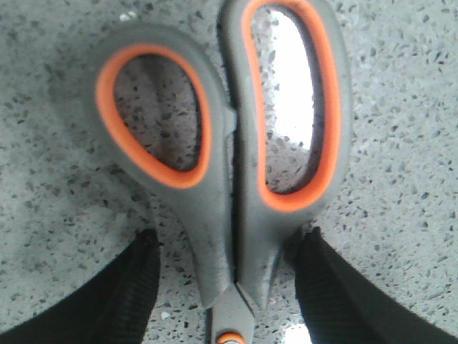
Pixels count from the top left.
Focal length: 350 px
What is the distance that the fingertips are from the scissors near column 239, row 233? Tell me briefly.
Approximately 0.9 cm.
